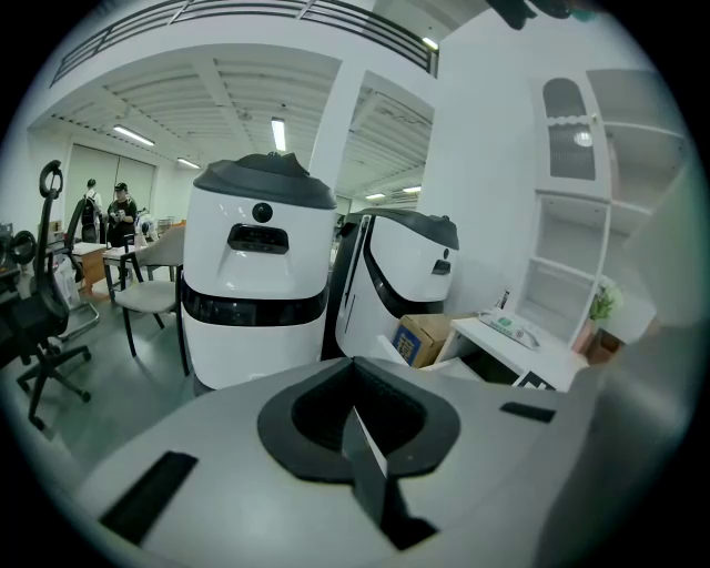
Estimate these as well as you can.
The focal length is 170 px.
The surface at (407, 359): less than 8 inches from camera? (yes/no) No.
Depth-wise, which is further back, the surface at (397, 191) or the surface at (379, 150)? The surface at (397, 191).
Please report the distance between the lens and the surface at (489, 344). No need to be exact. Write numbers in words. Twelve inches.
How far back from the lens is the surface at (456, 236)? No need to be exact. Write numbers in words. Thirty-one inches.
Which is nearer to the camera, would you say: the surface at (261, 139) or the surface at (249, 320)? The surface at (249, 320).
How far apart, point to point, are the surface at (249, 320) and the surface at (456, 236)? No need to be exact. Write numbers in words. Thirty-nine inches.
